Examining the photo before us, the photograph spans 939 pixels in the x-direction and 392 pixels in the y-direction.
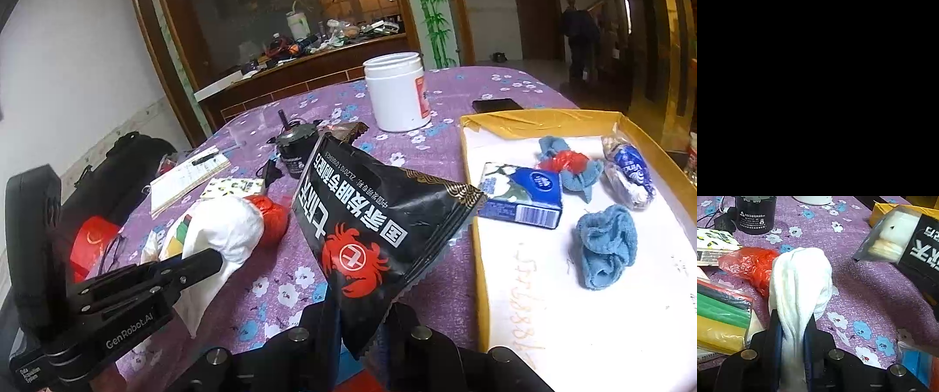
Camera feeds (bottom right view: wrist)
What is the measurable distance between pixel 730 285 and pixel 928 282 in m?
0.176

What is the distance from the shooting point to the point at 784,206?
0.323m

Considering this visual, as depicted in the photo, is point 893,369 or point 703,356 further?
point 703,356

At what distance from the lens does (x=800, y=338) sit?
99 mm

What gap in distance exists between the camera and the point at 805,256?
114 millimetres

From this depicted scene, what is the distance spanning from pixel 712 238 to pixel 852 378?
18.1 cm

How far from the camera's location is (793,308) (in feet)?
0.337

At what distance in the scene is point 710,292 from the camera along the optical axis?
0.429 ft

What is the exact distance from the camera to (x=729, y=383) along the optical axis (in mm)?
62

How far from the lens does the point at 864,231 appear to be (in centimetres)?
31.8

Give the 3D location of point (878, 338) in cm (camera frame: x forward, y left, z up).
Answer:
(18.7, -5.9, -4.4)

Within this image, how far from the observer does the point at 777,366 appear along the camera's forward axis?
0.260 feet

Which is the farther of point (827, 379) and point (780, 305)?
point (780, 305)

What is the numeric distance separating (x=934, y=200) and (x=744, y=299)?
2.213 m

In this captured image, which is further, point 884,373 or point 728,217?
point 728,217

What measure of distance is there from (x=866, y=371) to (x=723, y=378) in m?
0.055

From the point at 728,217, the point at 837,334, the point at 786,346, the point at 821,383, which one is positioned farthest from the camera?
the point at 728,217

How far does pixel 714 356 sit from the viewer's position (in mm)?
130

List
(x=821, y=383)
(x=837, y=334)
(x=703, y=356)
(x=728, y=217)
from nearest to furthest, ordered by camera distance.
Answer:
(x=821, y=383), (x=703, y=356), (x=837, y=334), (x=728, y=217)

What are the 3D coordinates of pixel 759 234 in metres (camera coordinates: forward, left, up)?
(0.259, 0.078, 0.080)

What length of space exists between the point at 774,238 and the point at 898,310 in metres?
0.180

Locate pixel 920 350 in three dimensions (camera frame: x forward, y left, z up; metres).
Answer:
(0.163, -0.094, -0.054)

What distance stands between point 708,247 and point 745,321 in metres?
0.087
